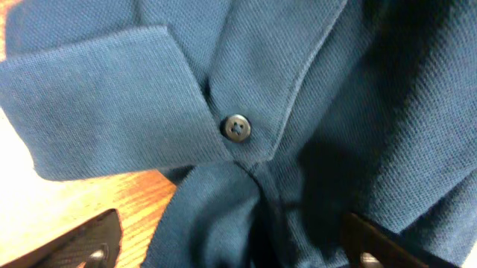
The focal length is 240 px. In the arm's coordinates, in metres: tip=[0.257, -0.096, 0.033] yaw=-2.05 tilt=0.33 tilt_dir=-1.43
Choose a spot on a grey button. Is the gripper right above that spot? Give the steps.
Grey button: pixel (238, 127)
Spot straight below the gripper: (226, 200)
Error right in the picture ≈ 0.004 m
Error up in the picture ≈ 0.036 m
Picture right, in the arm's axes = (cos(yaw), sin(yaw)) = (cos(-2.05), sin(-2.05)) = (-0.461, -0.887)
Picture up, in the arm's axes = (-sin(yaw), cos(yaw)) = (0.887, -0.461)
Move = error right × picture right + error up × picture up = 0.004 × (-0.461, -0.887) + 0.036 × (0.887, -0.461) = (0.030, -0.020) m
New position = tip + move = (0.257, -0.096) + (0.030, -0.020) = (0.287, -0.116) m
Distance to move = √(0.030² + (-0.020)²) = 0.036 m
Lined up (within 0.02 m)? 0.036 ≥ 0.02, so no
